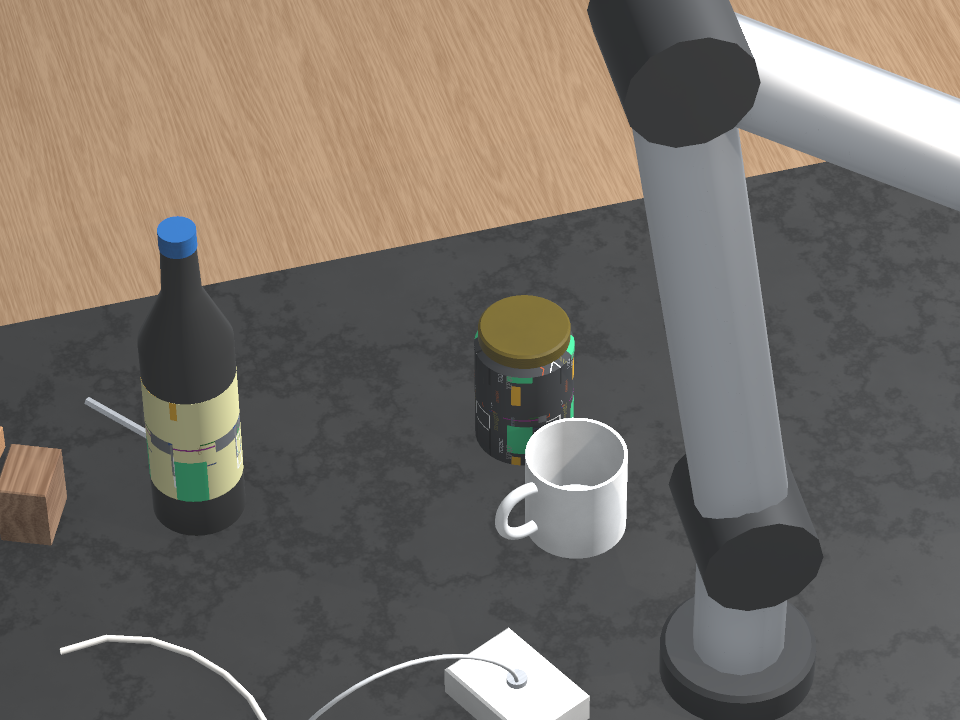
how far away is the jar near x=521, y=373 from the camera in this shot
Tell me briefly.
=> Measured from the camera, the jar near x=521, y=373 is 3.12 m away.
the camera and the surface at x=814, y=170 less than 2.2 m apart? Yes or no?
=> no
How far is the bottle near x=190, y=395 from me, looking through this camera? Tell me briefly.
=> The bottle near x=190, y=395 appears at a camera distance of 3.03 m.
